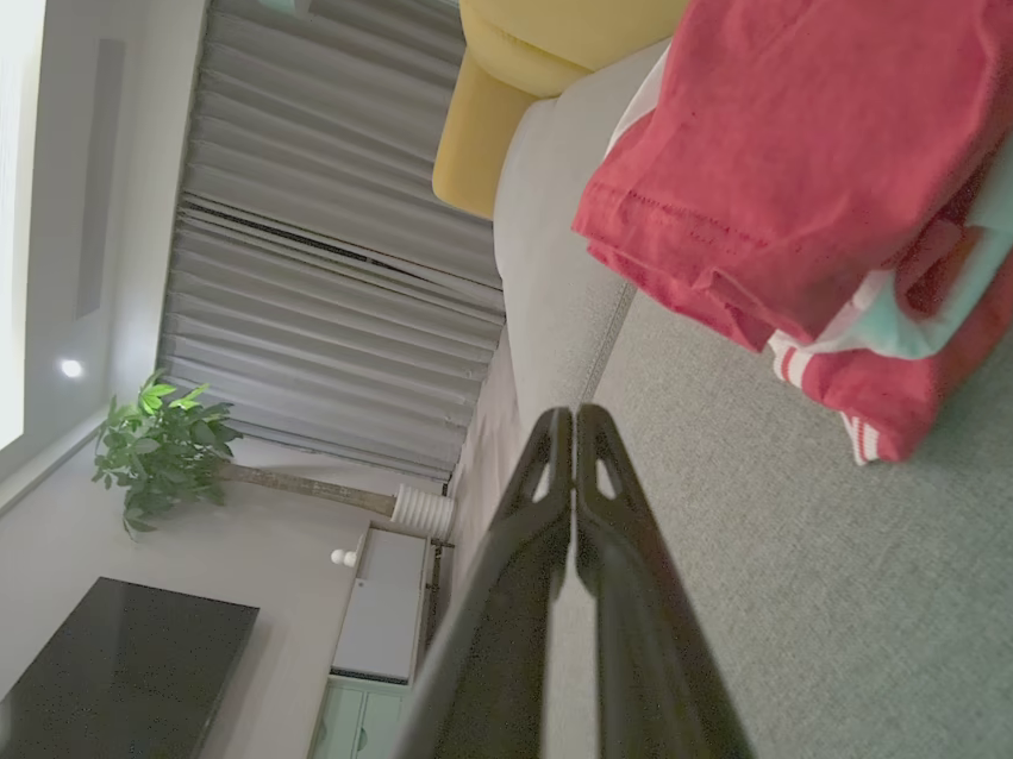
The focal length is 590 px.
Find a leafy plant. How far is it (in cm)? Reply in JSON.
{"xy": [162, 445], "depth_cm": 300.7}
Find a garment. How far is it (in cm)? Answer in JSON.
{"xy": [896, 23], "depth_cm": 13.2}
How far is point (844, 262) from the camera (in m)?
0.119
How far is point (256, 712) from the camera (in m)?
2.361
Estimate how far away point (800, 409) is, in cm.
20.4
